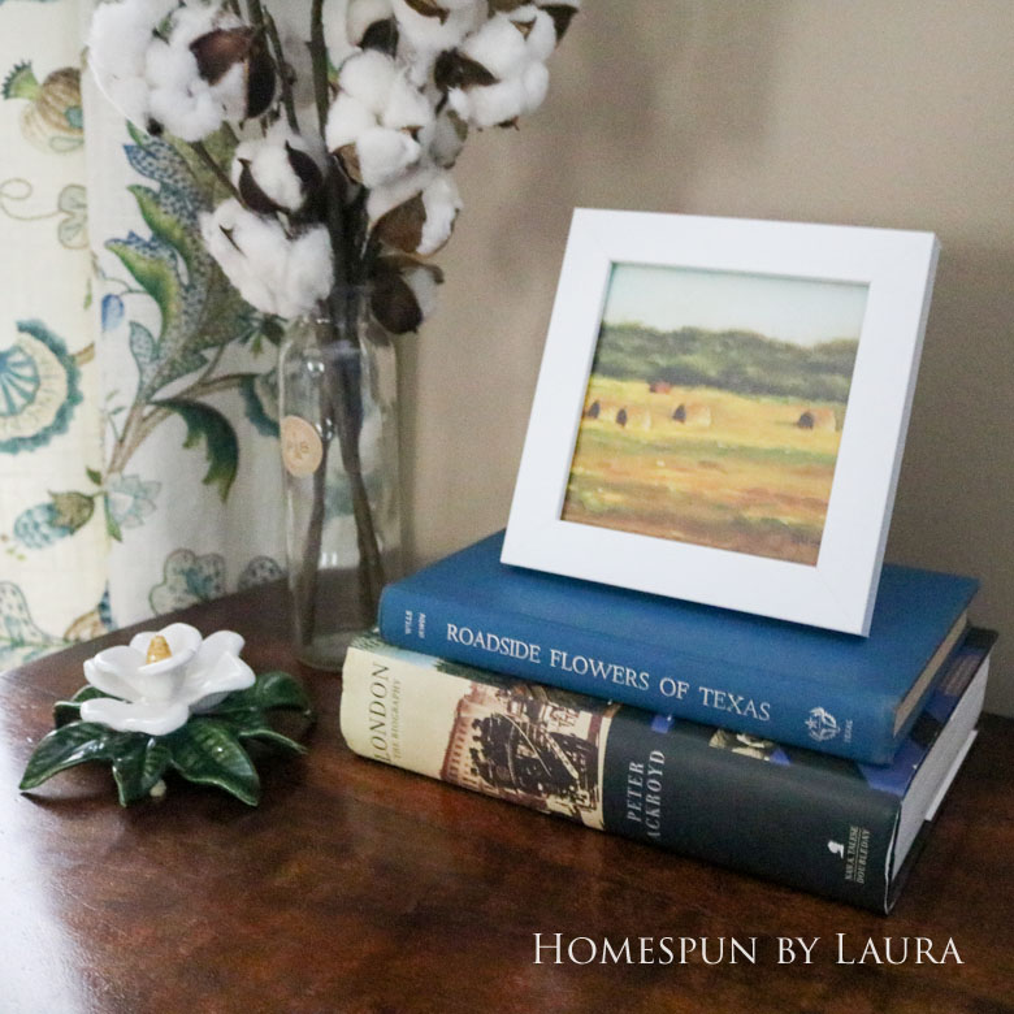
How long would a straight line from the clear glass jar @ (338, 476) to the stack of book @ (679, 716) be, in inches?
roughly 9.3 inches
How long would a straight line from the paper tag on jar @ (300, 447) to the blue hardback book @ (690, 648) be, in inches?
roughly 9.2 inches
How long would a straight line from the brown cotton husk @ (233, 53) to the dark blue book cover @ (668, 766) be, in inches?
roughly 13.4 inches
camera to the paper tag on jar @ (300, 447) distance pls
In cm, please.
roughly 81.2 centimetres
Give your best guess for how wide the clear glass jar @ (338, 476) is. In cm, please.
roughly 5.6 centimetres
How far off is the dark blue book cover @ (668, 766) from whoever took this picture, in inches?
roughly 25.9 inches
